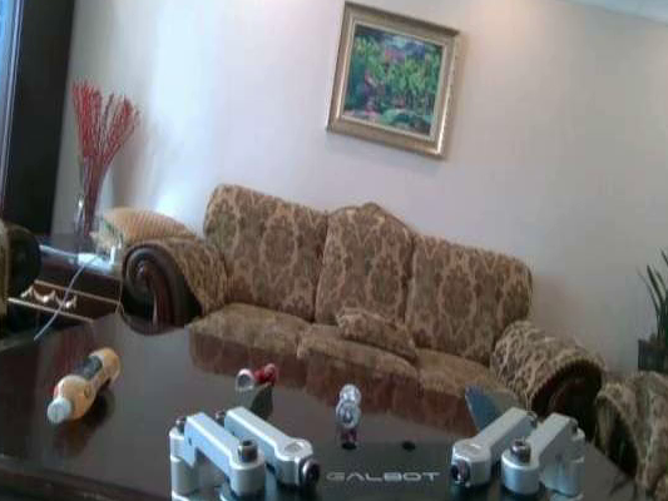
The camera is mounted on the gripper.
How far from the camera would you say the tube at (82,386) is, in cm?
About 78.5 cm.
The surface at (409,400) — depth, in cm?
About 130.6 cm.
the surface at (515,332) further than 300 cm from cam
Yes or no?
No.
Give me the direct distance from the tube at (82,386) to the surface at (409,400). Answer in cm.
About 91.2 cm.
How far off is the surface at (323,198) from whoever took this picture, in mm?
About 2801 mm.
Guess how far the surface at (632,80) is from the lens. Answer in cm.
About 265.9 cm.
